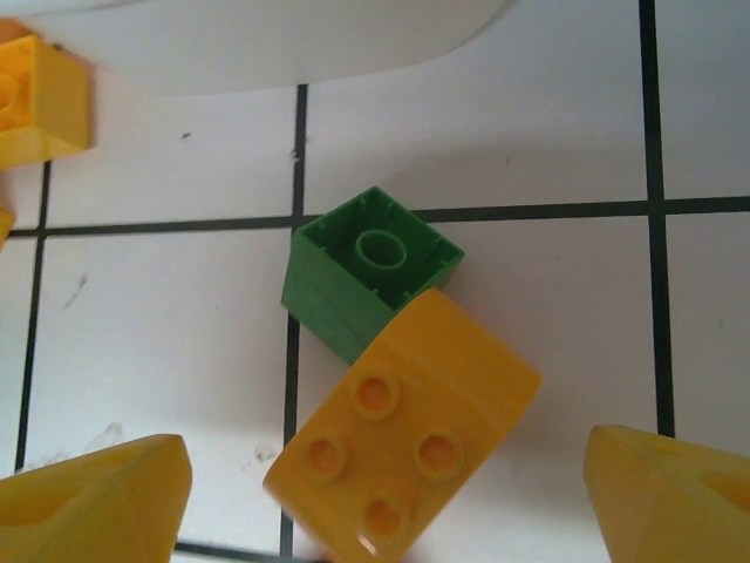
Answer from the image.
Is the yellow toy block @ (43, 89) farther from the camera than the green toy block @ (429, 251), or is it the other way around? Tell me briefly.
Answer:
The yellow toy block sits farther back.
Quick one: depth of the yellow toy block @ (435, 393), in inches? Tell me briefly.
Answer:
The camera is 3.5 inches from the yellow toy block @ (435, 393).
